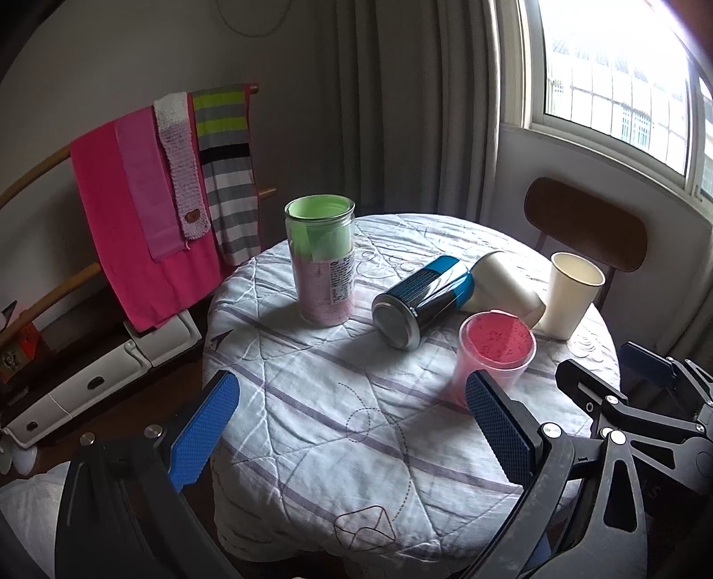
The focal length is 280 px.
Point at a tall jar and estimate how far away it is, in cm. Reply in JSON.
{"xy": [317, 222], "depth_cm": 22.5}
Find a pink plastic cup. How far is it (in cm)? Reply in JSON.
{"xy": [496, 342], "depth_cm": 21.8}
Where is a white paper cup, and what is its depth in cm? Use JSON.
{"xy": [570, 304], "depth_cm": 22.3}
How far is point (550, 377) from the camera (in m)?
0.216
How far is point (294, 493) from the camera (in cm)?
15.9
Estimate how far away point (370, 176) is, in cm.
114.7
